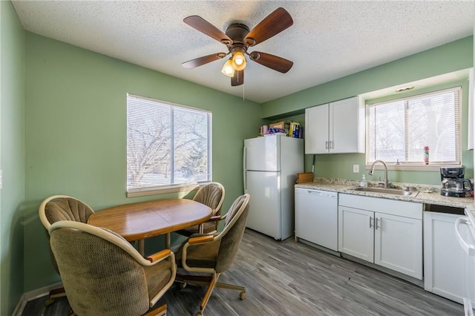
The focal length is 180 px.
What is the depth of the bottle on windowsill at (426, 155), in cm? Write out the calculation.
Edge pixels: (426, 145), (426, 164)
Actual span ~ 23.0 cm
Span in pixels = 164 - 145 = 19 px
Distance = focal length * actual span / span in pixels = 180 * 23.0 / 19 = 217.9 cm
